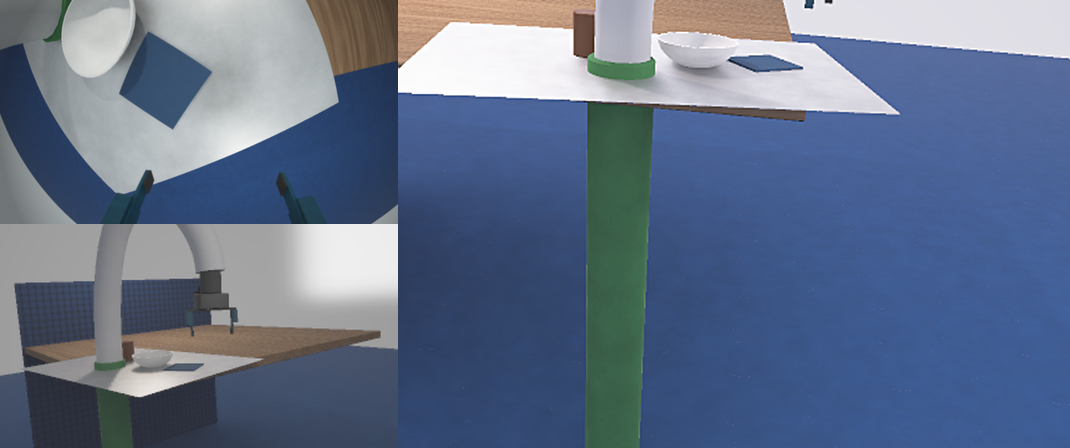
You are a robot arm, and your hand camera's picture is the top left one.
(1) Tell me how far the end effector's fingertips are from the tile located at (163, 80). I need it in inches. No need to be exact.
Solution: 5
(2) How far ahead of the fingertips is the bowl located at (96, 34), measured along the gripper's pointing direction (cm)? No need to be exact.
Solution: 9
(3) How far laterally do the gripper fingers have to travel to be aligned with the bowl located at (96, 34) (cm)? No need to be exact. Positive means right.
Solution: -15
